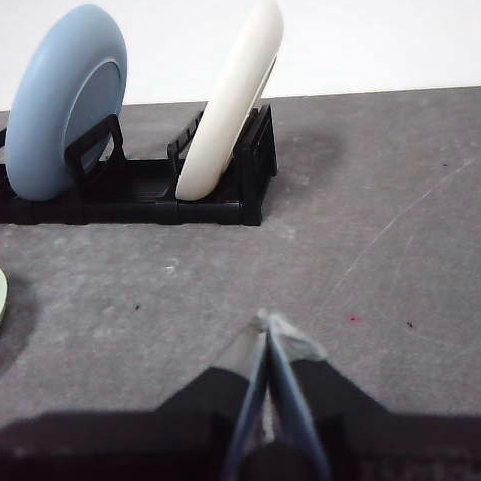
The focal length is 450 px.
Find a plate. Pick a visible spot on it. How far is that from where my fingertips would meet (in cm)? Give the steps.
Where the fingertips would meet: pixel (268, 325), depth ≈ 13.4 cm
Plate: pixel (74, 82), depth ≈ 37.6 cm
Ahead = object depth - fingertip depth = 37.6 - 13.4 = 24.2 cm
Right of the fingertips ≈ -16.0 cm
Down from the fingertips ≈ -15.4 cm
Straight-line distance = √(ahead² + right² + down²) = √(24.2² + (-16.0)² + (-15.4)²) = 32.8 cm
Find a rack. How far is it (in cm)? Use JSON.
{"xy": [123, 191], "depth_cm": 49.9}
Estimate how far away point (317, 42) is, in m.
0.69
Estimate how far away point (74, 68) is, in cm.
36.9
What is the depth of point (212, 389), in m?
0.09
